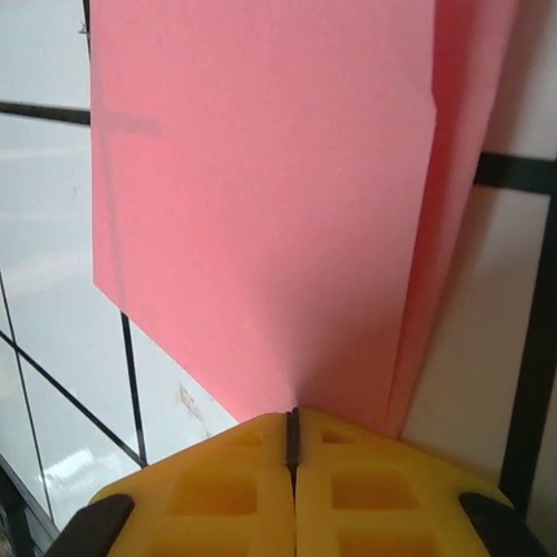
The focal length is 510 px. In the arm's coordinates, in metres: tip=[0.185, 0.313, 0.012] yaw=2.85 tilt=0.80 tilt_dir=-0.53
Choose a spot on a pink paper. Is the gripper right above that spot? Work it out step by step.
Pink paper: pixel (262, 104)
Where the gripper would land: (302, 434)
Offset right in the picture ≈ -0.004 m
Offset up in the picture ≈ 0.059 m
Picture right, in the arm's axes = (cos(yaw), sin(yaw)) = (cos(2.85), sin(2.85)) = (-0.958, 0.287)
Picture up, in the arm's axes = (-sin(yaw), cos(yaw)) = (-0.287, -0.958)
Move = offset right · picture right + offset up · picture up = -0.004 · (-0.958, 0.287) + 0.059 · (-0.287, -0.958) = (-0.013, -0.058) m
Goal = tip + move = (0.185, 0.313) + (-0.013, -0.058) = (0.172, 0.255) m
Distance to move = √((-0.013)² + (-0.058)²) = 0.059 m
Lined up (within 0.02 m)? 0.059 ≥ 0.02, so no
